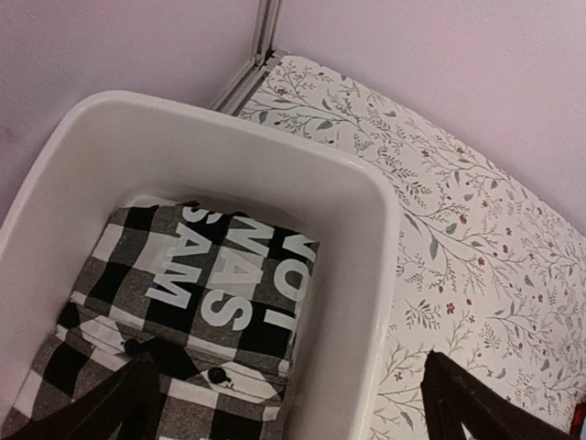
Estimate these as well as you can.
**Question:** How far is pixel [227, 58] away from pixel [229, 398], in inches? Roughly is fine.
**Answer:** Roughly 18 in.

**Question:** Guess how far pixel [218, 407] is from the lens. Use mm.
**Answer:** Roughly 186 mm from the viewpoint.

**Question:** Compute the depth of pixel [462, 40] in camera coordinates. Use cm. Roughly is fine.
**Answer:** 38 cm from the camera.

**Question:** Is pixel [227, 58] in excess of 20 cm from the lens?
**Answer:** Yes.

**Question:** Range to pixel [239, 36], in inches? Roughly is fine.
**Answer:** Around 17 in.

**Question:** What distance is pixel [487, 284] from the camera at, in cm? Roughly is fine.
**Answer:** Close to 41 cm.

